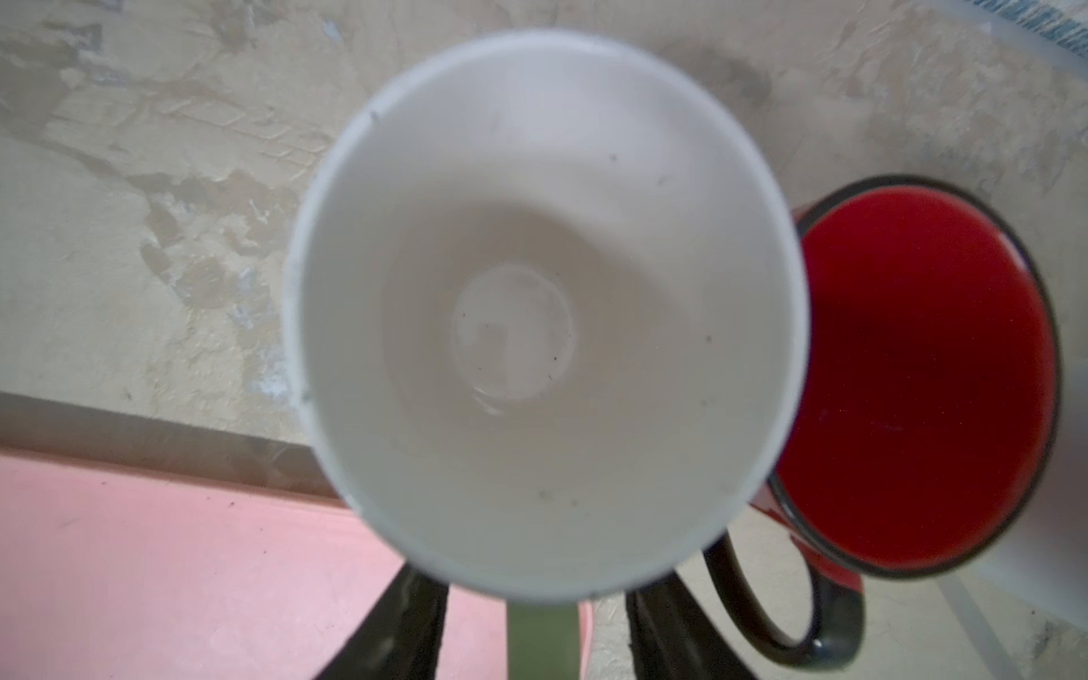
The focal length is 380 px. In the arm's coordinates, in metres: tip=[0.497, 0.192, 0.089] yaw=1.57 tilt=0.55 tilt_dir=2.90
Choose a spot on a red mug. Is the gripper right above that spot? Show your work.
Red mug: at (912, 461)
Going straight down, the gripper lands at: (533, 553)
Error right in the picture ≈ 0.112 m
Error up in the picture ≈ 0.016 m
Picture right, in the arm's axes = (cos(yaw), sin(yaw)) = (cos(1.57), sin(1.57)) = (0.001, 1.000)
Picture up, in the arm's axes = (-sin(yaw), cos(yaw)) = (-1.000, 0.001)
Move = error right · picture right + error up · picture up = 0.112 · (0.001, 1.000) + 0.016 · (-1.000, 0.001) = (-0.016, 0.112) m
Goal = tip + move = (0.497, 0.192) + (-0.016, 0.112) = (0.481, 0.304) m
Distance to move = √((-0.016)² + 0.112²) = 0.113 m
Lined up (within 0.02 m)? 0.113 ≥ 0.02, so no
